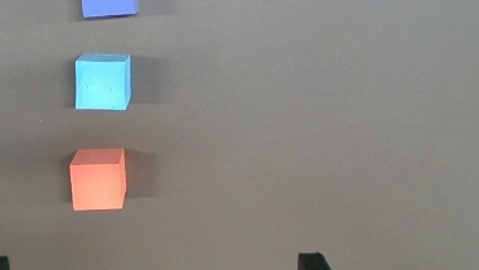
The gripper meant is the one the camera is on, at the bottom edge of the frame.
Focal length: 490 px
(1) With 50 cm more along my pointing direction, would I still be short of the blue block seen at x=101, y=73? Yes or no?
Solution: No.
(2) Along the approach vector, what's the offset from the TCP to the small orange-red matte cube?
Solution: Roughly 42.8 cm ahead of the tips.
(3) Which direction along the image's vertical axis must the gripper shift to point at the blue block seen at x=101, y=73?
Solution: Shift up, then it points at the blue block seen at x=101, y=73.
(4) On which side, left or right, of the fingers is the blue block seen at x=101, y=73?
Solution: For the blue block seen at x=101, y=73, it's left.
(5) Must the jaws be moved left so they line up with the small orange-red matte cube? Yes or no?
Solution: Yes.
